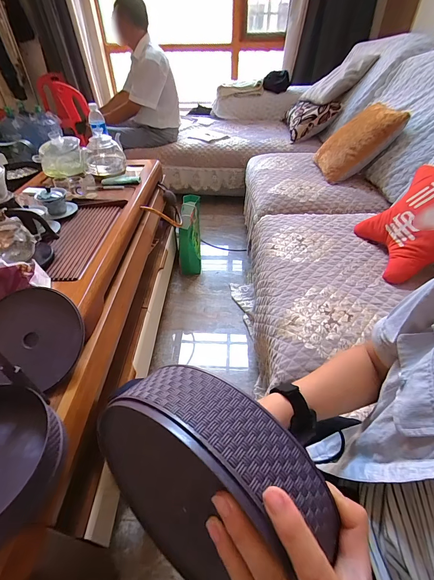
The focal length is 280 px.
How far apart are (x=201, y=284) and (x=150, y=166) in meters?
0.62

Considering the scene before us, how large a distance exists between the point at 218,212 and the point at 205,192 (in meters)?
0.20

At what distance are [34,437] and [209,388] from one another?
41.2 cm

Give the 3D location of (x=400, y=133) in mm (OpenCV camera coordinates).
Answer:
(845, -721, 1297)

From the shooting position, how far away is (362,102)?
1.76 metres

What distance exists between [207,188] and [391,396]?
209.0cm

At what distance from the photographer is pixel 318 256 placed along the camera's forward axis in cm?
94.6

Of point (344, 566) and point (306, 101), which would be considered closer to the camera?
point (344, 566)

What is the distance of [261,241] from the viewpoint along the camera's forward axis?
110.4 cm

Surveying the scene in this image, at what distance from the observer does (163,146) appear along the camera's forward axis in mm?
2117

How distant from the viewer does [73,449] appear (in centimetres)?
49.0

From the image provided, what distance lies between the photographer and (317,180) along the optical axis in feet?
4.82

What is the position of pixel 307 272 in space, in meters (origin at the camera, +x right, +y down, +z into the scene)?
(0.285, -0.055, 0.888)

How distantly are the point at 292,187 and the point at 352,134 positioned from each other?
40.1cm

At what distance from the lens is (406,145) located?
1272 mm

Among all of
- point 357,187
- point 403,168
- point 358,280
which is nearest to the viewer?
point 358,280

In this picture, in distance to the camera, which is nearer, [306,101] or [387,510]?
[387,510]

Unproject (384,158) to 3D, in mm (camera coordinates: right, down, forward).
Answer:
(814, -636, 1366)

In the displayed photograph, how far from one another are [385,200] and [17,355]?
150.7 centimetres

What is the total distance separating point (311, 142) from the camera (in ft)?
6.66

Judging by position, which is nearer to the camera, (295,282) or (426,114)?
(295,282)

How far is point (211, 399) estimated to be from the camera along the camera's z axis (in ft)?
0.65

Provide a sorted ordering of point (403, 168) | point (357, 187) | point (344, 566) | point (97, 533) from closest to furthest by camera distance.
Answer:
point (344, 566)
point (97, 533)
point (403, 168)
point (357, 187)
